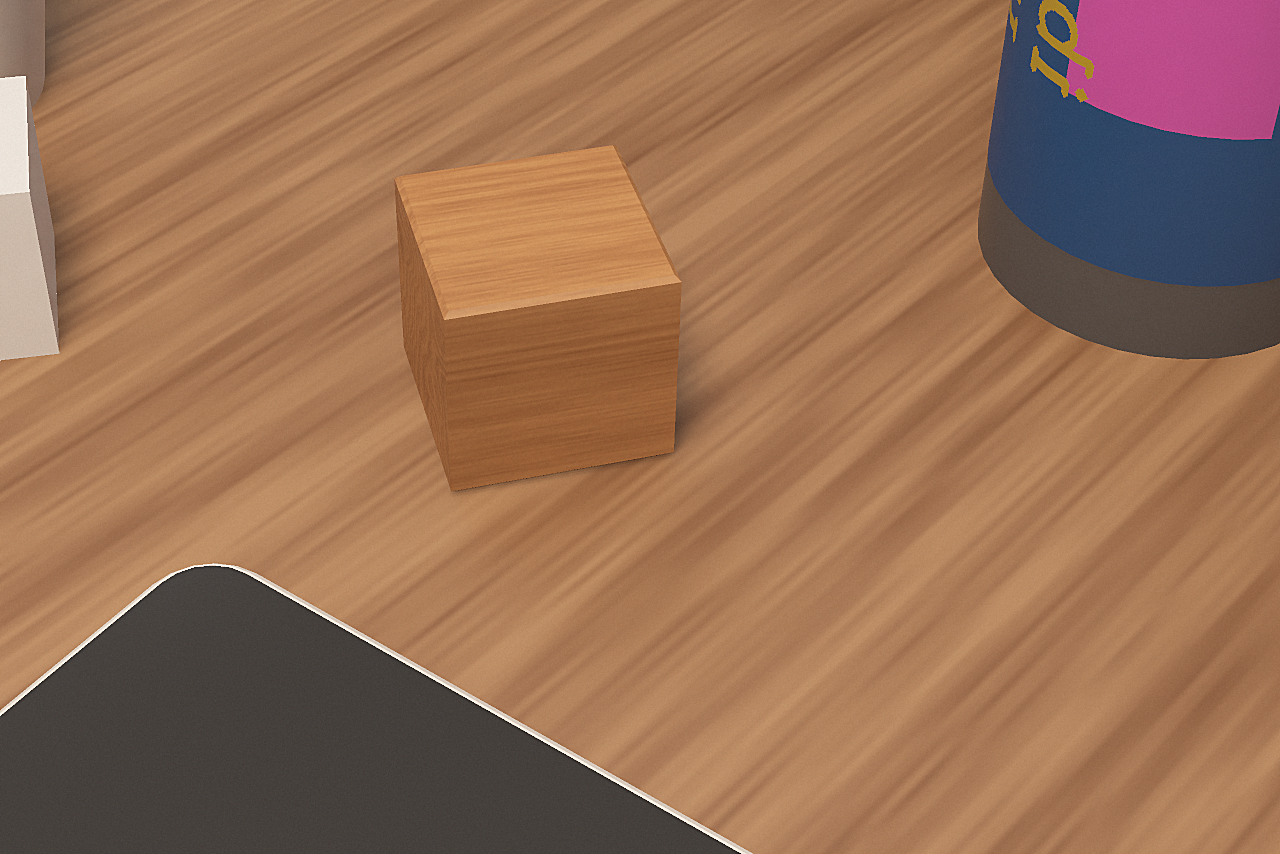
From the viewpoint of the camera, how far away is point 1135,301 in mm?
370

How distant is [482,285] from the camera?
33.0 cm

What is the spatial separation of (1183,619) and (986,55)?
0.146 meters

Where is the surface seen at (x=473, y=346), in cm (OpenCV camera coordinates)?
(-2.4, -1.1, 33.0)

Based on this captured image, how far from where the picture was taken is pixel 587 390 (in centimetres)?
34.2

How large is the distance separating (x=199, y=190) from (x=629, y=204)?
9.5 centimetres

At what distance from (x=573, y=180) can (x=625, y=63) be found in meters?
0.092

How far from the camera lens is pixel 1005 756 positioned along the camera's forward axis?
0.313m

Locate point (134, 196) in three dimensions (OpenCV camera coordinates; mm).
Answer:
(-87, -40, 402)

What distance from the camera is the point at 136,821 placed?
0.291 meters

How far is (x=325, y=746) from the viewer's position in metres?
0.301

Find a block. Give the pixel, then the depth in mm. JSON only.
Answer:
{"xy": [538, 315], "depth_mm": 330}

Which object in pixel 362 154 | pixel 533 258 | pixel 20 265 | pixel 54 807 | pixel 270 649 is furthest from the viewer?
pixel 362 154

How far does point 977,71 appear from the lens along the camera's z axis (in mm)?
437

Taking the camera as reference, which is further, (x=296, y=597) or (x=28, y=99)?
(x=28, y=99)

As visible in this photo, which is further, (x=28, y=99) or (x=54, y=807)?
(x=28, y=99)

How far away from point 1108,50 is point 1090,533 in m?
0.072

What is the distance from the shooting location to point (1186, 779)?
311 millimetres
